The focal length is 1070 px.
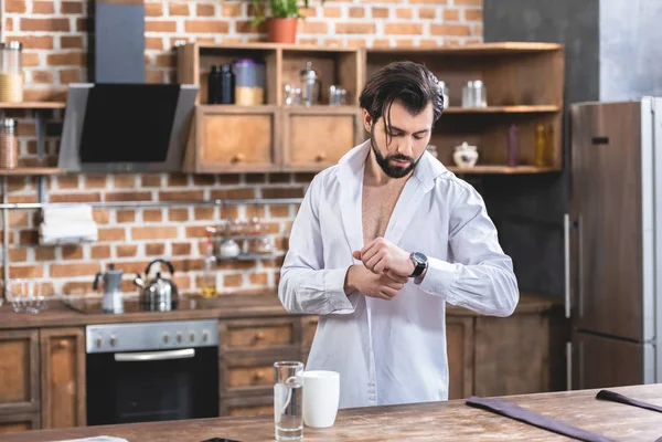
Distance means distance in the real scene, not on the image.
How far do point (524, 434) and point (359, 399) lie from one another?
655 mm

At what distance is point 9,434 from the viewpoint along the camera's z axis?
8.00 feet

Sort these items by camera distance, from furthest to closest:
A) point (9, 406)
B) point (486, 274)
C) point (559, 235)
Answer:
point (559, 235) → point (9, 406) → point (486, 274)

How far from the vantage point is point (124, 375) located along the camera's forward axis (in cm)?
470

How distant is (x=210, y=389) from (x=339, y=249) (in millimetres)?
2036

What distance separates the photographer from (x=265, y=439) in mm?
2354

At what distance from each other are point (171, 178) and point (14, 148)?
81 cm

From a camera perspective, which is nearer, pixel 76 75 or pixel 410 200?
pixel 410 200

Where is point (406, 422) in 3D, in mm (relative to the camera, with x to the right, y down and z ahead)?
(179, 478, 2527)

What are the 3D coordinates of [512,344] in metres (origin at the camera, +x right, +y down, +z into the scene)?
(0.89, 0.60, 5.23)

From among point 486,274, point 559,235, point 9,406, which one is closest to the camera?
point 486,274

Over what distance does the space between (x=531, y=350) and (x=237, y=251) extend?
1.55 m

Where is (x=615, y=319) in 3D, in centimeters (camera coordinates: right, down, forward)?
(129, 45, 483)

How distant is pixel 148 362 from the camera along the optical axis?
473cm

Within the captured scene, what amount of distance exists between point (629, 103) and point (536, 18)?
1.06m

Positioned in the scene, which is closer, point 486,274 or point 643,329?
point 486,274

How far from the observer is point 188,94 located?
5027mm

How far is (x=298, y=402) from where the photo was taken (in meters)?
2.32

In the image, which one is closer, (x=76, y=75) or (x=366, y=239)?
(x=366, y=239)

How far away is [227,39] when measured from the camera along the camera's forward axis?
18.0 feet

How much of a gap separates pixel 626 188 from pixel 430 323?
82.8 inches

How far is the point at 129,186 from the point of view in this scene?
211 inches

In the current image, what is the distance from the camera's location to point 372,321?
296 centimetres
